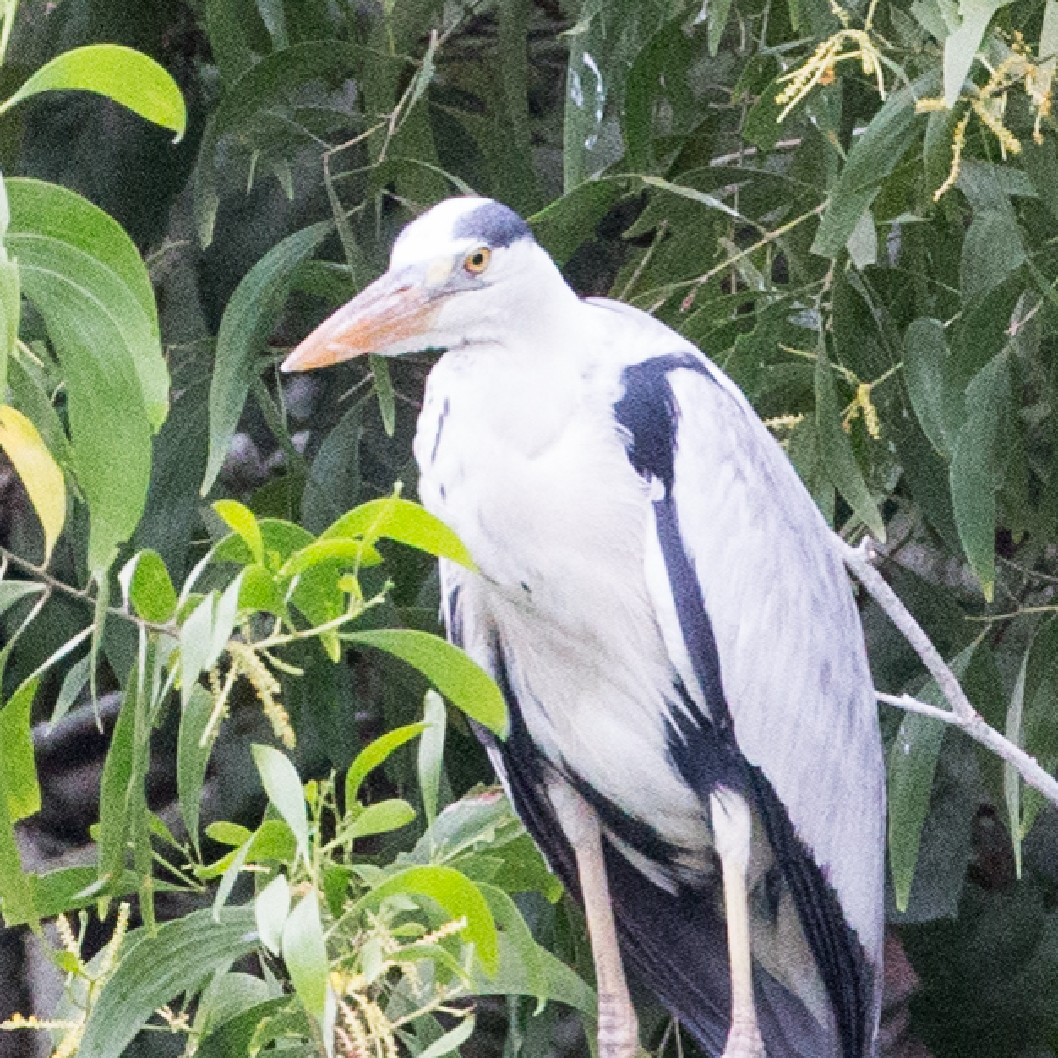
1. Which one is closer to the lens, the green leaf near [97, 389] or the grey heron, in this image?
green leaf
